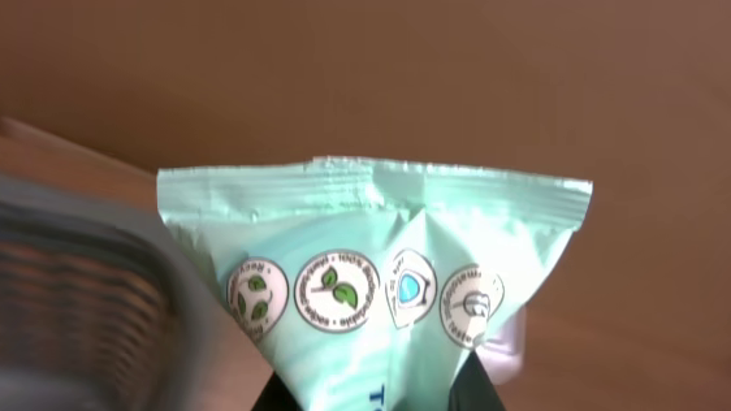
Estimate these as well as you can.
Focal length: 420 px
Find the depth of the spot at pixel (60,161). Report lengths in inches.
21.4 inches

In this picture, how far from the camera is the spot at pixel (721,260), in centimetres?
65.1 centimetres

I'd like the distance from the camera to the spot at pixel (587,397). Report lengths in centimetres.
69.3 centimetres

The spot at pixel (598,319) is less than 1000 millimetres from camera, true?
Yes

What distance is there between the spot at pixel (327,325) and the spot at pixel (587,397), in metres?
0.789 metres

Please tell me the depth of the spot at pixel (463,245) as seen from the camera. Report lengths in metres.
0.079 metres

